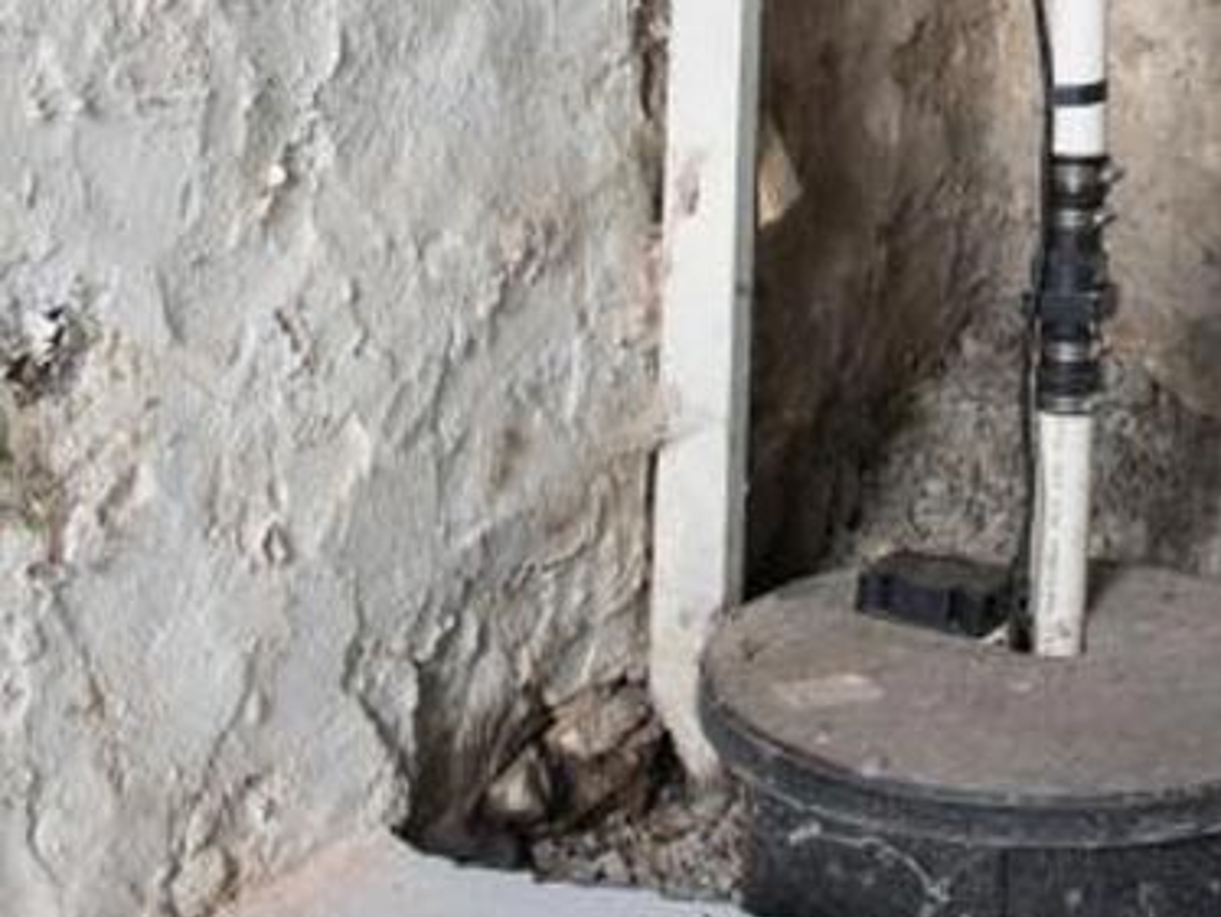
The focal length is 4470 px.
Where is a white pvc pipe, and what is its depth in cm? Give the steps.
Pixel: (1062, 536)
Opposite edges: (1056, 654), (1069, 419)
Apparent size = √((1069 − 1056)² + (654 − 419)²) = 235 px
True size ≈ 18.3 cm
Distance = focal length × true size ÷ apparent size = 4470 × 18.3 ÷ 235 = 348.1 cm
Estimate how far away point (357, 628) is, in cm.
325.4
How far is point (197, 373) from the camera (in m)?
3.076
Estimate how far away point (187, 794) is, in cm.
312.0
